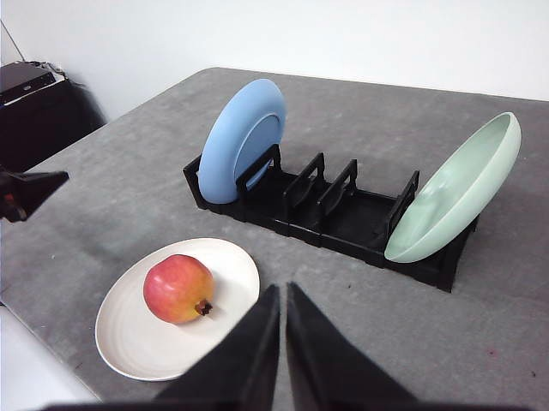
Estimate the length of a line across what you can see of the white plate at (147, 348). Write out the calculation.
True span ≈ 20.0 cm
Edge pixels: (111, 367), (234, 245)
Apparent span = √((234 - 111)² + (367 - 245)²) = 173 px
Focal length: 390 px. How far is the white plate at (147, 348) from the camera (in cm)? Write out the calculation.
Depth = focal length · true span / apparent span = 390 · 20.0 / 173 = 45.1 cm
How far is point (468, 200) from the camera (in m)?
0.34
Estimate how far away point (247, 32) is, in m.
1.00
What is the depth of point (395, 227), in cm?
49.6
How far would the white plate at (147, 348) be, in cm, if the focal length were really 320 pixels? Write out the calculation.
Depth = focal length · true span / apparent span = 320 · 20.0 / 173 = 37.0 cm
